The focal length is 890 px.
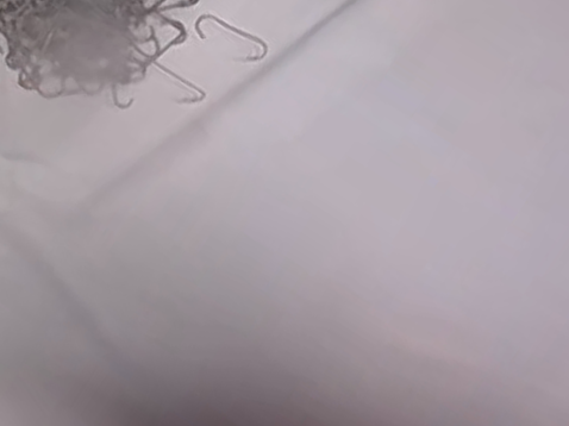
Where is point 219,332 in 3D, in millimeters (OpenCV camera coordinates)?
(-34, 63, 472)

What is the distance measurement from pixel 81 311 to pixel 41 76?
14.0 centimetres

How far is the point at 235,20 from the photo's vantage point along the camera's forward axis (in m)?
0.529

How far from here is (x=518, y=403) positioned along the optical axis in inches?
18.27

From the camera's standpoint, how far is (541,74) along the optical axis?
0.521m

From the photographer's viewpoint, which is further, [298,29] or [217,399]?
[298,29]

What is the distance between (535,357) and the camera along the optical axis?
472mm

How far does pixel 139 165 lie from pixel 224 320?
100 millimetres

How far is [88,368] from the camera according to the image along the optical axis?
1.502 ft

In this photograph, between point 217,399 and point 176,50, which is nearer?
point 217,399

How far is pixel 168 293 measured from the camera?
47.7cm

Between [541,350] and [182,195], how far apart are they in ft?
0.687

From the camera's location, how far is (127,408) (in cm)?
45.2

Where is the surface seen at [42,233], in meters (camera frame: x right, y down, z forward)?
(-0.132, 0.011, 0.483)

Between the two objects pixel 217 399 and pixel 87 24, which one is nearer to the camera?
pixel 217 399

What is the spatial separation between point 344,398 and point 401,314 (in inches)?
2.12

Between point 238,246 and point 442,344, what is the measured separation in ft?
0.395

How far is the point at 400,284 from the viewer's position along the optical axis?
48.4 centimetres

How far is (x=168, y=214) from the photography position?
1.612 ft

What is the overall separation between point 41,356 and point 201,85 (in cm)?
17.6

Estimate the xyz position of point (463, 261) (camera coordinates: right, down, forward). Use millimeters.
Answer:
(98, 26, 487)
